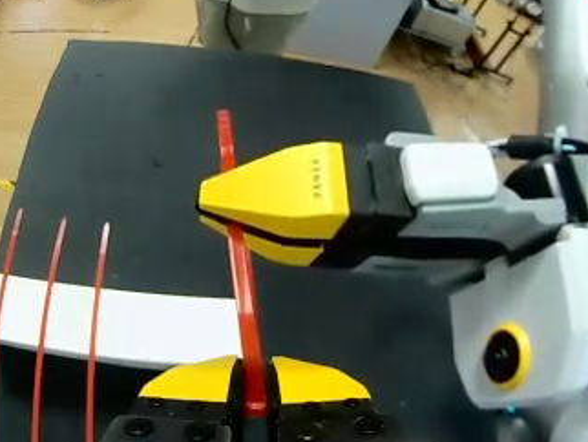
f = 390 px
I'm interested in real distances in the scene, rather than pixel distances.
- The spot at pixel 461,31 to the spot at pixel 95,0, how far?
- 7.3 ft
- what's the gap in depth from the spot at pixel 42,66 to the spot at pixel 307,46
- 1.4 ft
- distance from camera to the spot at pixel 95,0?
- 5.6 ft
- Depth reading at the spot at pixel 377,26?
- 5.6 ft
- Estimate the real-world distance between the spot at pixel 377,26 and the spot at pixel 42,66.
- 5.4 ft
